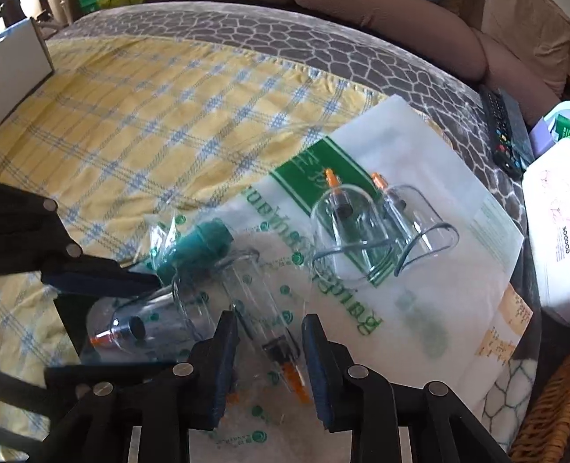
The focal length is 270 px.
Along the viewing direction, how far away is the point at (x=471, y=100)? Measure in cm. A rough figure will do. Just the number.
28

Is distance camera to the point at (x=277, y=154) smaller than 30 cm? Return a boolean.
True

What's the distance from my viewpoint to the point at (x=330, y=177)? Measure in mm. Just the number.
163

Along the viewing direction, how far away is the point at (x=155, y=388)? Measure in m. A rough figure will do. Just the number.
0.06

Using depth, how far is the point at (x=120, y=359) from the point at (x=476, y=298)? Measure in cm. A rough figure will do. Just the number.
21

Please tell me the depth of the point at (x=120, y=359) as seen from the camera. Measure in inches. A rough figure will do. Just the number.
4

